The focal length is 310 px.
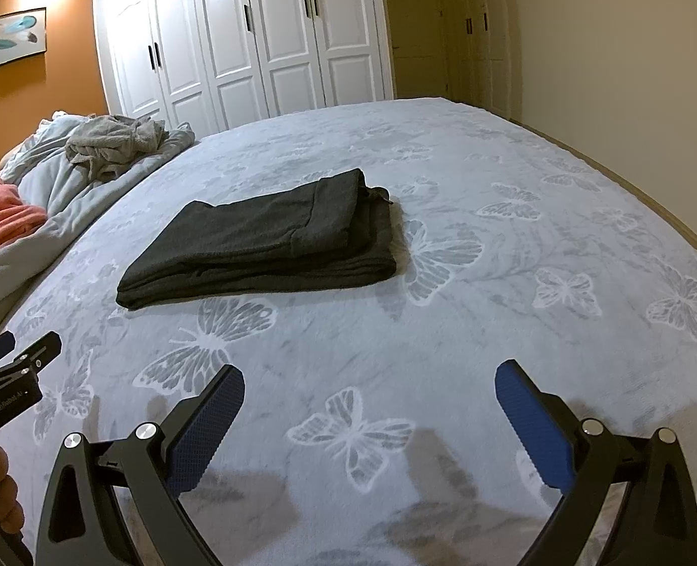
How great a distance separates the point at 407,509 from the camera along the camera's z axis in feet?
0.419

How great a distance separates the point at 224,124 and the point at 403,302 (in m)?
2.292

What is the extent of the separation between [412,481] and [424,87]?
4257 mm

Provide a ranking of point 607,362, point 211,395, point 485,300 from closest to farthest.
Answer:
point 211,395 < point 607,362 < point 485,300

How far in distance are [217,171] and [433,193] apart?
1.876 ft

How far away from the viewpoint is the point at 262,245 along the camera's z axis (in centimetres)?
28.1

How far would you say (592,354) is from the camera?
0.554 feet

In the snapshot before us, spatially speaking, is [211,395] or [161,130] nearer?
[211,395]

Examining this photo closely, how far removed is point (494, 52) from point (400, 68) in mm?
1337

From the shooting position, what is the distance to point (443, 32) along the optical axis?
284.1 cm

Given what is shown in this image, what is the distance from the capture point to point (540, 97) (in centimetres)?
178.2

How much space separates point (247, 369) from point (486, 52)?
3.622 metres

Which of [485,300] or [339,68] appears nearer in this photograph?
[485,300]

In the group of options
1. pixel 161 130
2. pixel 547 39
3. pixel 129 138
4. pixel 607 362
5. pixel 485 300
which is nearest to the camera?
pixel 607 362

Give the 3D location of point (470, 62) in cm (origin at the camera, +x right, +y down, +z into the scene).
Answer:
(141.0, -261.4, 276.7)

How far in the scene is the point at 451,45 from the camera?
2937mm

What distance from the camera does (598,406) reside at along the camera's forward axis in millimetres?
139

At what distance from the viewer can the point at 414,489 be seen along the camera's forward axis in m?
0.136

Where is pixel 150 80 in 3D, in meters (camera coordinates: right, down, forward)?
(-1.572, -1.544, 1.637)

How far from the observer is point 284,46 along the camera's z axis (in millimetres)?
1598

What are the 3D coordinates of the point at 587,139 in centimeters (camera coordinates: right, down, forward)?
(155.5, -94.0, 141.2)

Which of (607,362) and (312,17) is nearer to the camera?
(607,362)

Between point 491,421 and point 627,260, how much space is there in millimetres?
253
